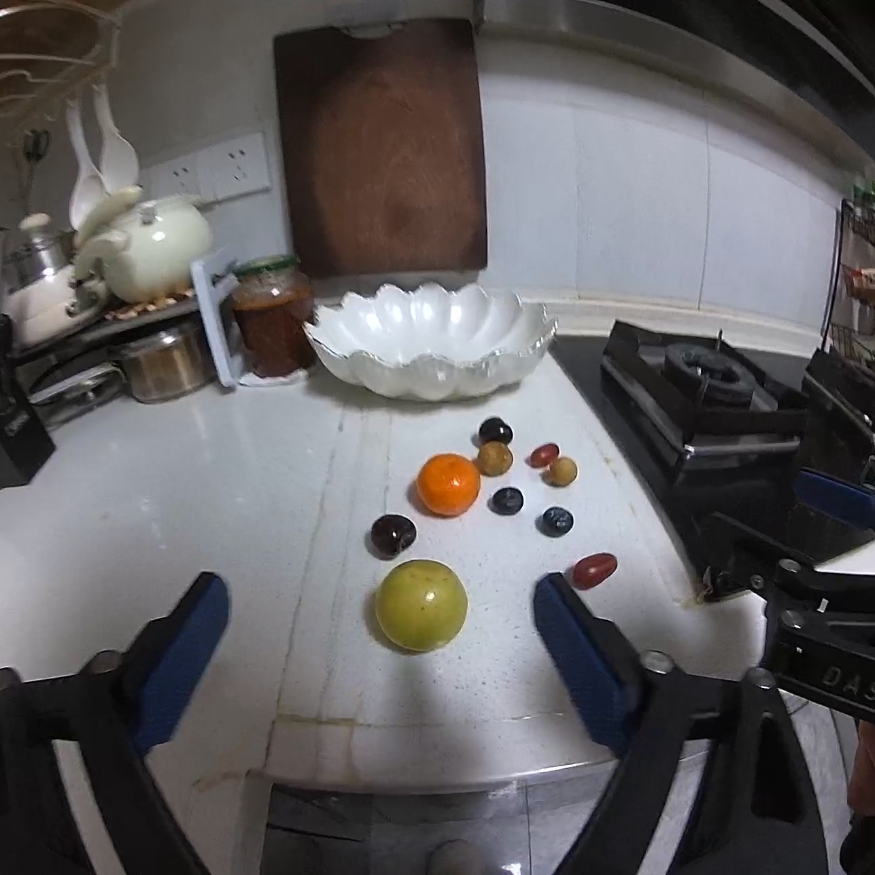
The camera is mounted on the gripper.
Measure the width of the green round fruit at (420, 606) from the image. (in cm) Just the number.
4.6
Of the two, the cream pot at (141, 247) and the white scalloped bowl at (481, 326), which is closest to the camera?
cream pot
